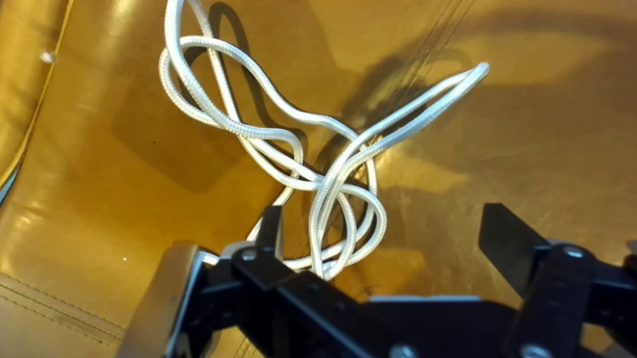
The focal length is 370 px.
What's the camera's distance to the spot at <190, 146>?
[A] 12.4 centimeters
[B] 25.4 centimeters
-> B
How far is the spot at <76, 232> away from the spot at <125, 75>?
[A] 26.7 centimeters
[B] 12.5 centimeters
-> B
I'd like to know the distance between the spot at <340, 166> and the spot at <190, 146>.
[A] 7.4 centimeters
[B] 5.2 centimeters
[C] 10.6 centimeters
[D] 15.1 centimeters
-> C
